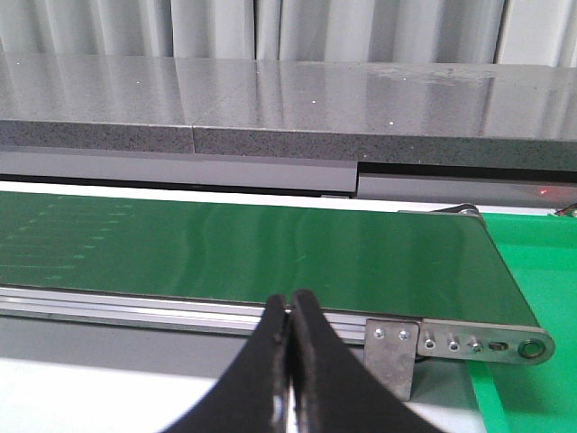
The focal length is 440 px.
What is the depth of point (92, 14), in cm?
112.9
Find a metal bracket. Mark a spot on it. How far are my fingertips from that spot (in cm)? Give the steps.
Where the fingertips would meet: at (297, 327), depth ≈ 11.7 cm
Metal bracket: at (391, 340), depth ≈ 29.6 cm
Forward = object depth - fingertip depth = 29.6 - 11.7 = 17.9 cm
Right of the fingertips ≈ 6.7 cm
Down from the fingertips ≈ 5.7 cm
Straight-line distance = √(forward² + right² + down²) = √(17.9² + 6.7² + 5.7²) = 19.9 cm
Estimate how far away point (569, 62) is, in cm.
103.5
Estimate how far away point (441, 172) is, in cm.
60.2
